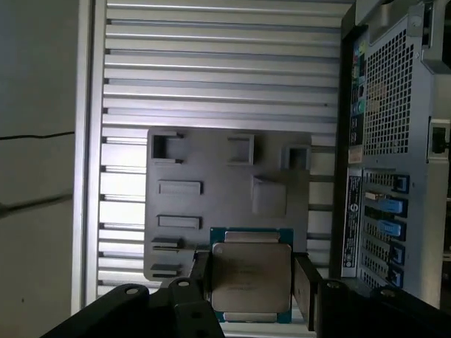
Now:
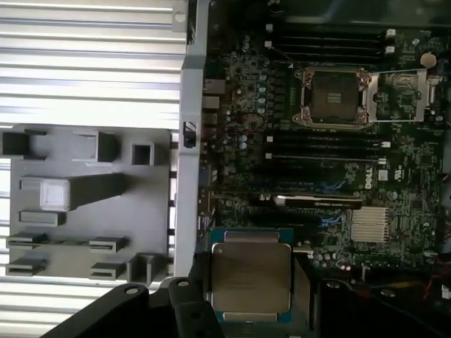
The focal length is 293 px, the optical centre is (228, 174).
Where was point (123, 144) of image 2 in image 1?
[265, 147]
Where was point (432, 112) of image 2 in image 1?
out of view
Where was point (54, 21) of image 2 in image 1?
[193, 22]
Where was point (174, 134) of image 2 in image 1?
[315, 138]
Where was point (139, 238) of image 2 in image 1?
hidden
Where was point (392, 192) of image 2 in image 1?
out of view
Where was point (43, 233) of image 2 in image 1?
[180, 238]
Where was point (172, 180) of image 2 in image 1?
[312, 184]
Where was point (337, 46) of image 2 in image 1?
out of view
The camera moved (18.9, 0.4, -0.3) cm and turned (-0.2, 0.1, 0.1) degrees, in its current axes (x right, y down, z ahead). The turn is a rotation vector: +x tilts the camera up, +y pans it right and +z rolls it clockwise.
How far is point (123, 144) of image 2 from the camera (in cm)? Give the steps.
In image 1: (265, 147)
Lens distortion: small
Corrected for the turn = (265, 147) rotated by (0.2, -0.1, -0.1) degrees = (264, 146)
Parallax in x = 264 - 123 = 141 px
Pixels from centre = 264 - 228 = 36 px
Depth = (focal length * move right - pixels from centre * move ahead) / parallax = (293 * 18.9 - 36 * (-0.3)) / 141 = (5537.7 - (-10.8)) / 141 = 5548.5 / 141 = 39.4 cm
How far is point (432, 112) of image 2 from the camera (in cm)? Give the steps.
In image 1: out of view, so can't triangulate
Estimated depth ~ 35.8 cm
